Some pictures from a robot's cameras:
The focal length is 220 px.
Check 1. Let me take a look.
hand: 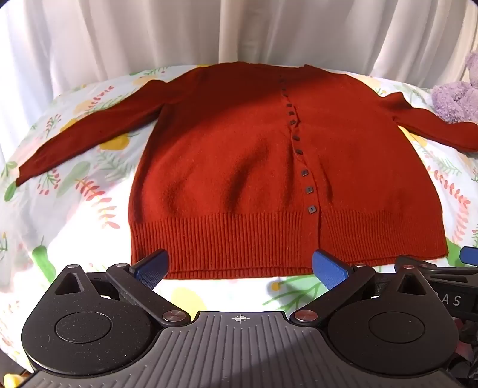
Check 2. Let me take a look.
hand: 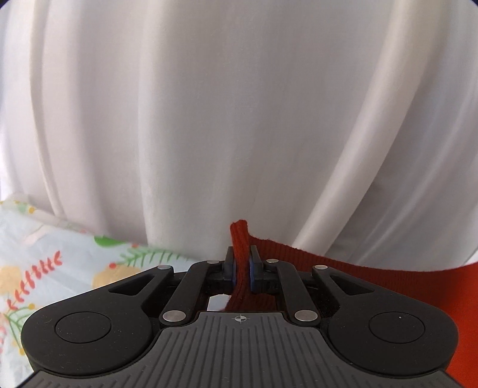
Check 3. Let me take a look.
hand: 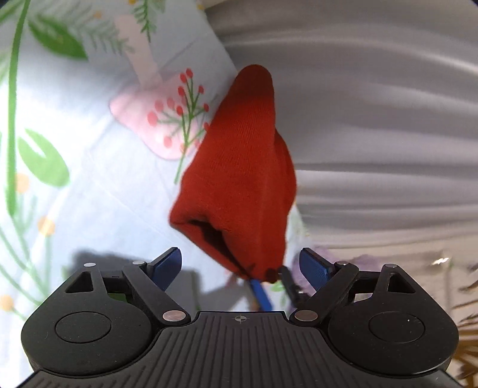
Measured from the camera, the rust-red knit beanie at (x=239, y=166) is 212 millimetres away.
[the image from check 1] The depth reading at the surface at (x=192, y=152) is 333 millimetres.
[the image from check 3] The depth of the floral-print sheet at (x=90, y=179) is 125 millimetres.
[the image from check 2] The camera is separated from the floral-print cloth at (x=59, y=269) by 214 millimetres.
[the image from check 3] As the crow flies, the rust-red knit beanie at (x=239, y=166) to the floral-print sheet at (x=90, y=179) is 132 millimetres.
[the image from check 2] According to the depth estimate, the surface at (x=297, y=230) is 276 millimetres from the camera.
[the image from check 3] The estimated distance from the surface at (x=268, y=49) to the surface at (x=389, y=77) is 235 millimetres.
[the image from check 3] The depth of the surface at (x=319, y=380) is 37 millimetres.
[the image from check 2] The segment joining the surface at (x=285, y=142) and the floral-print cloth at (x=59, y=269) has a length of 319 millimetres.
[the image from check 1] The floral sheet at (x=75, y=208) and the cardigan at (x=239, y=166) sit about 270 millimetres from each other.
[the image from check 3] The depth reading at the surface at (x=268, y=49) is 339 millimetres.
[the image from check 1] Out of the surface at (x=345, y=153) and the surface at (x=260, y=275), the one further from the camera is the surface at (x=345, y=153).
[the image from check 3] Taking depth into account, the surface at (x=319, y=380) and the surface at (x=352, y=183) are 615 millimetres apart.
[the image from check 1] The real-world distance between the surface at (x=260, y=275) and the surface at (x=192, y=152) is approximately 206 millimetres.
